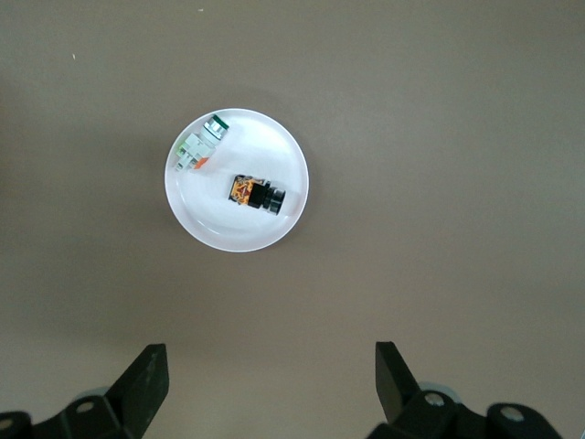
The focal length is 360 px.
The distance between the lens and the white-and-green component seen at (196, 145) is 424mm.
For the fingers to line up with the white-and-green component seen at (196, 145), the hand should shift 105mm left.
Looking through the wrist camera, the vertical separation between the gripper's forward line and the orange switch seen at (253, 195) is 59mm up.
The camera's distance to the orange switch seen at (253, 195) comes out to 442mm.
Relative to my fingers, the orange switch seen at (253, 195) is on my left.
